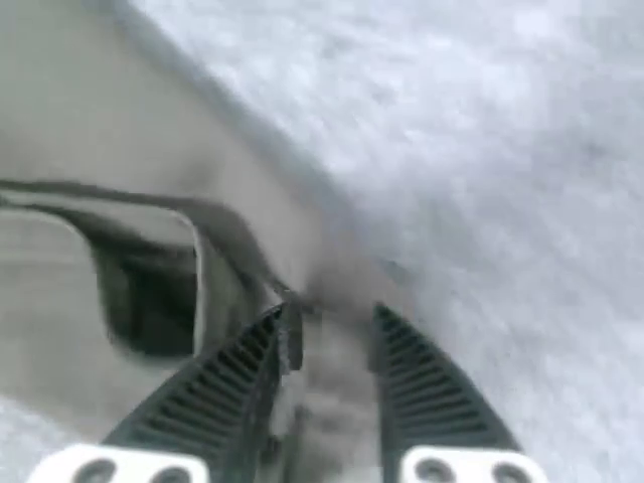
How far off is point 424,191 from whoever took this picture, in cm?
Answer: 14.0 cm
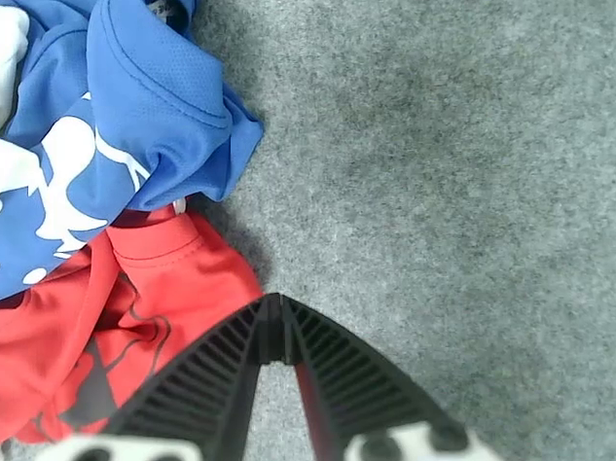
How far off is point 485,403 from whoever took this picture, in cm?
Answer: 23.4 cm
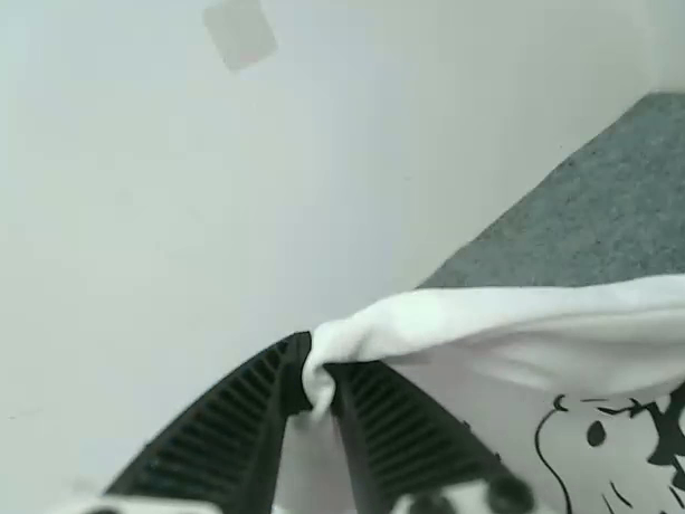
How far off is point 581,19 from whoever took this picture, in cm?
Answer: 63.9 cm
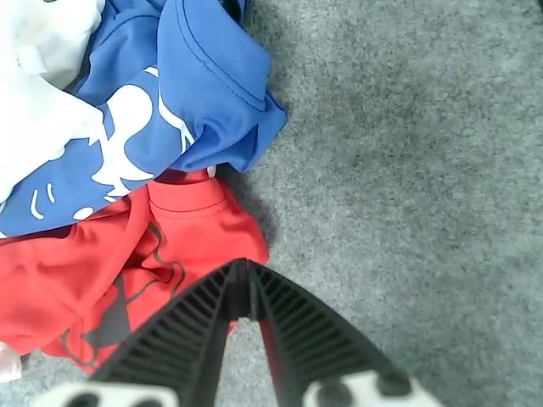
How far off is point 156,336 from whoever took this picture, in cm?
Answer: 9.4 cm
